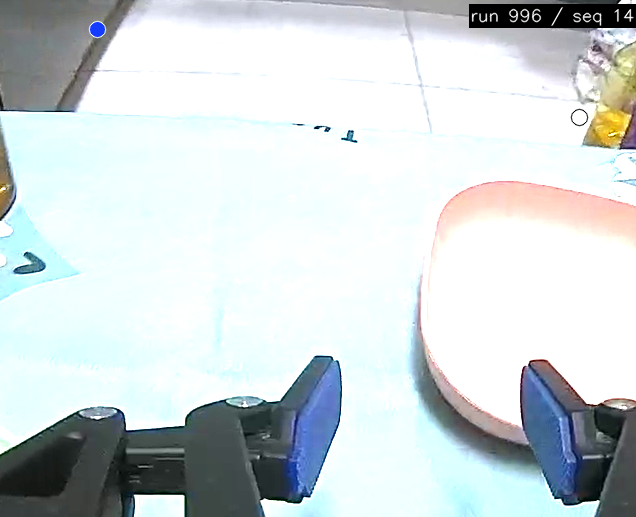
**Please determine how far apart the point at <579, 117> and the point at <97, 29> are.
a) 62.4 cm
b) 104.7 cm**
b) 104.7 cm

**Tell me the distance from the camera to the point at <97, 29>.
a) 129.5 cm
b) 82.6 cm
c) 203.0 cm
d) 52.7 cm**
a) 129.5 cm

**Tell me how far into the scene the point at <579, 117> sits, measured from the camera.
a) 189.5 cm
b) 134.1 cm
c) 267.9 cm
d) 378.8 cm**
b) 134.1 cm

